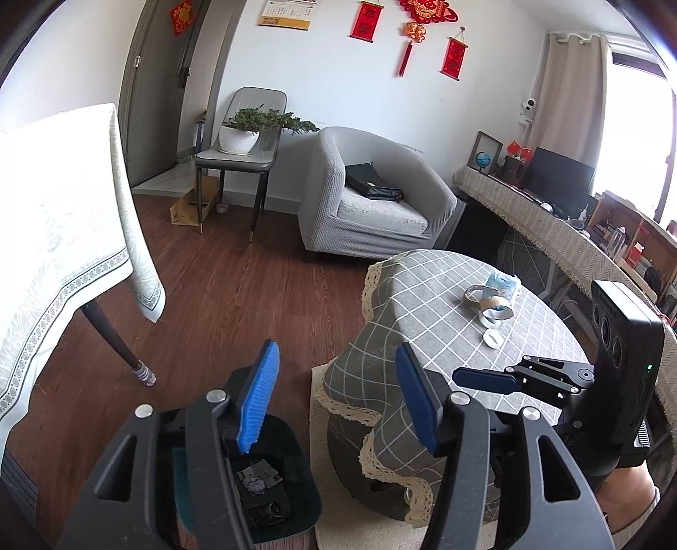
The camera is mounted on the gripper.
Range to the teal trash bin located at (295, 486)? The teal trash bin located at (295, 486) sits about 16.8 in away.
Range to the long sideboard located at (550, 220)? The long sideboard located at (550, 220) sits about 35.0 in away.
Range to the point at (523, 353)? The point at (523, 353) sits about 12.4 in away.
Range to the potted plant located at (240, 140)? The potted plant located at (240, 140) sits about 44.1 in away.
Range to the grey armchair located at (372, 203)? The grey armchair located at (372, 203) sits about 47.3 in away.
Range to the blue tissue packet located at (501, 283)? The blue tissue packet located at (501, 283) sits about 14.8 in away.
